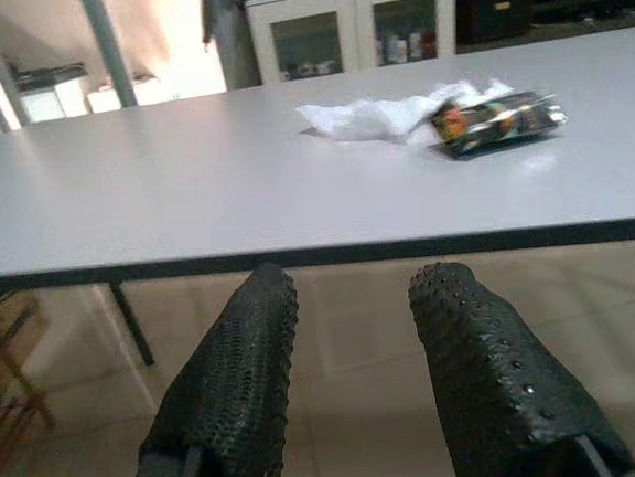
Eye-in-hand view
Input: Okay, the wrapper at pixel x=498, y=122 versus the paper at pixel x=377, y=117: which one's closer to the camera?
Output: Should be the wrapper.
Input: Between the spot at x=257, y=284 and the spot at x=380, y=157, which is at greater depth?
Output: That would be the spot at x=380, y=157.
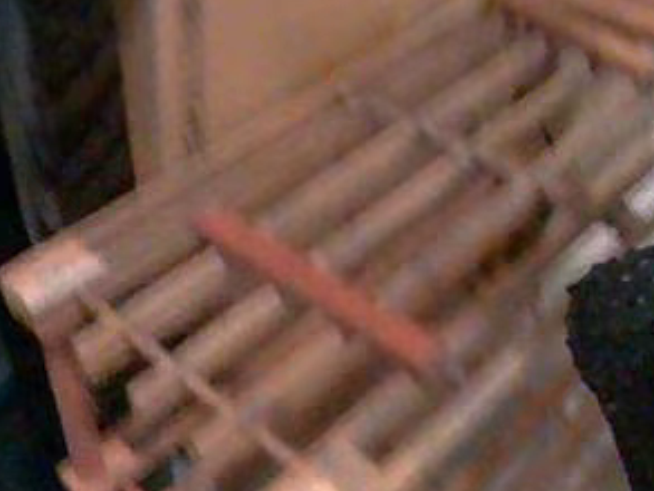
Input: Okay, the spot at x=347, y=206 versus the spot at x=217, y=425: which one's closer to the camera?
Output: Should be the spot at x=217, y=425.
Input: Between the spot at x=438, y=92 and the wooden slatted rack at pixel x=405, y=340, which is at greater depth?
Output: That would be the spot at x=438, y=92.
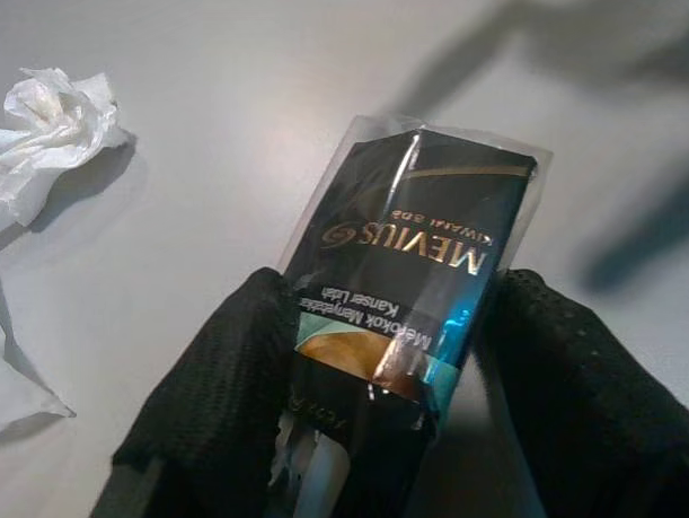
Input: Okay, the spot at x=265, y=389 versus the spot at x=548, y=228: which one's closer to the camera?
Output: Should be the spot at x=265, y=389.
Input: Between the spot at x=553, y=141 and the dark cigarette pack at pixel x=409, y=266, which is at greater depth?
Output: That would be the spot at x=553, y=141.
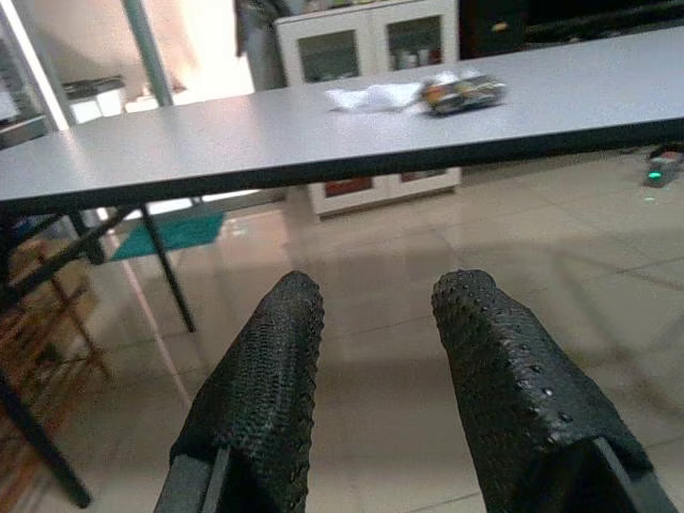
Input: Okay, the spot at x=558, y=375 versus the spot at x=485, y=96: which one's closer to the camera?
Output: Should be the spot at x=558, y=375.
Input: Between the trash at pixel x=428, y=91 and the spot at x=478, y=340, which is at greater depth?
Output: That would be the trash at pixel x=428, y=91.
